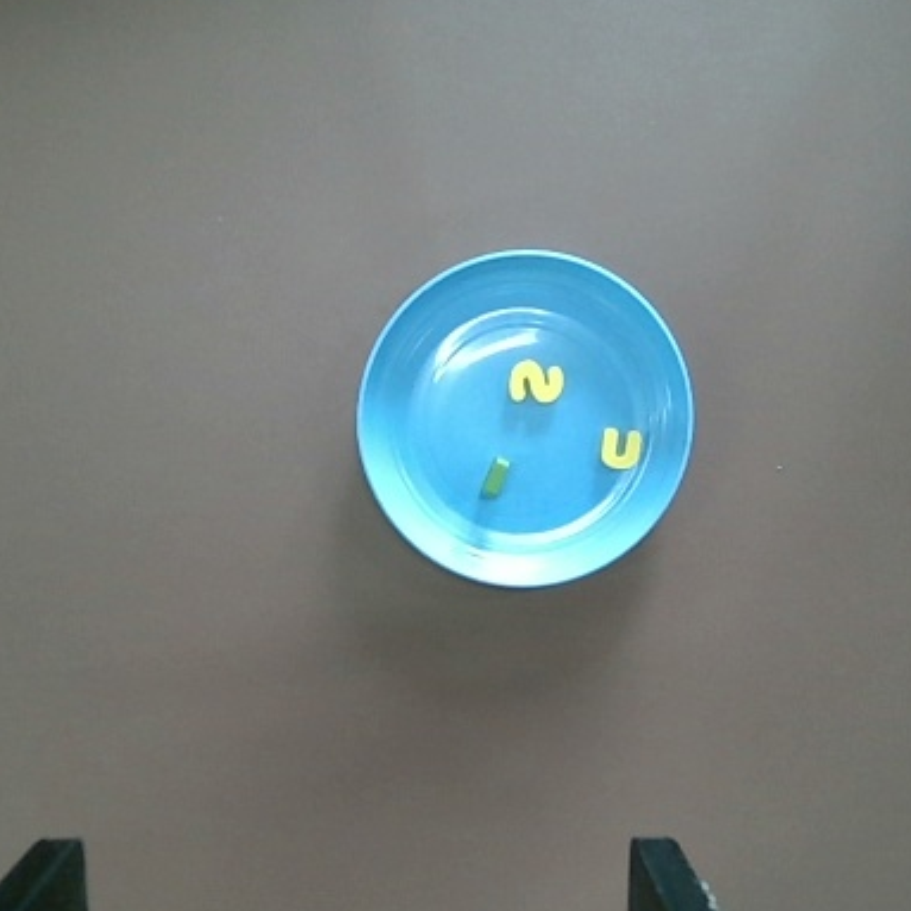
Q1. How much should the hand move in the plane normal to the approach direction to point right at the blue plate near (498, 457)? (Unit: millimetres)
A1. The gripper should go 57 mm right and 59 mm up.

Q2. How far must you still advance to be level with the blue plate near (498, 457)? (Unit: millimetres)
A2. Still 401 mm.

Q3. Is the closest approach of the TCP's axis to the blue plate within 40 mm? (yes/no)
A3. No

